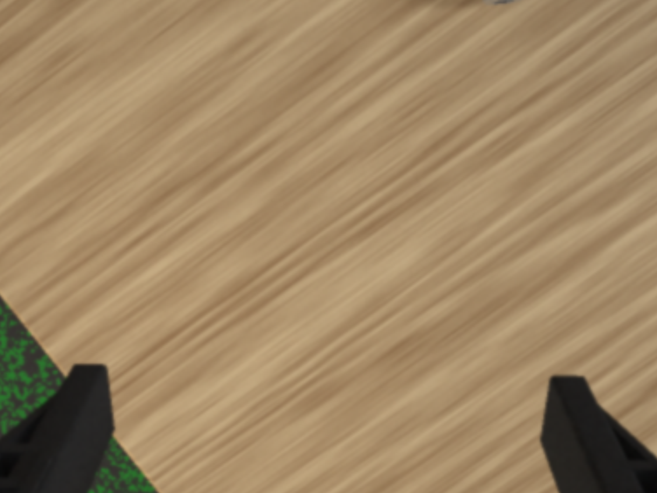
Range to point (297, 315)? Measure in inches. Answer in JSON.
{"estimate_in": 9.6}
Range to point (509, 76)? Measure in inches. Answer in JSON.
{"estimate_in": 9.2}
Range to point (222, 340)? Measure in inches. Answer in JSON.
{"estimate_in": 9.6}
Range to point (399, 158)? Measure in inches. Answer in JSON.
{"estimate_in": 9.3}
Range to point (112, 23)? Measure in inches. Answer in JSON.
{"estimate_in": 8.9}
Range to point (650, 109)? Measure in inches. Answer in JSON.
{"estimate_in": 9.3}
Looking at this photo, what's the depth of point (65, 266)? Measure in inches. Answer in JSON.
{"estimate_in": 9.4}
